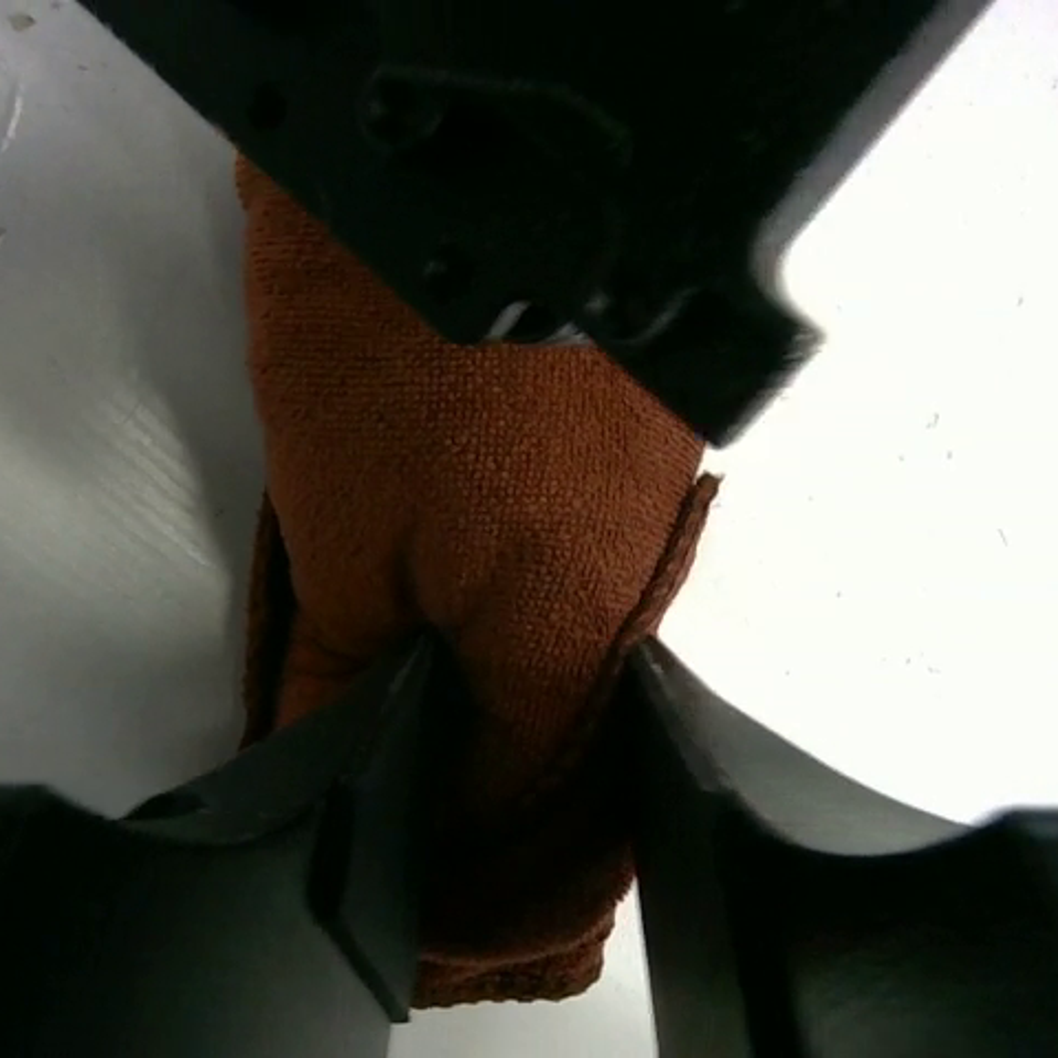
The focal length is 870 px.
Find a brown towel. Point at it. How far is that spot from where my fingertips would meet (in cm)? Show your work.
Where the fingertips would meet: at (527, 647), depth ≈ 14.9 cm
Brown towel: at (501, 497), depth ≈ 12.5 cm
Forward = object depth - fingertip depth = 12.5 - 14.9 = -2.4 cm
Right of the fingertips ≈ -0.4 cm
Down from the fingertips ≈ -2.4 cm
Total distance = √(forward² + right² + down²) = √((-2.4)² + (-0.4)² + (-2.4)²) = 3.4 cm
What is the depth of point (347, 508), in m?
0.13
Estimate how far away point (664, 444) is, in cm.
13.9
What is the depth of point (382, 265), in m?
0.07
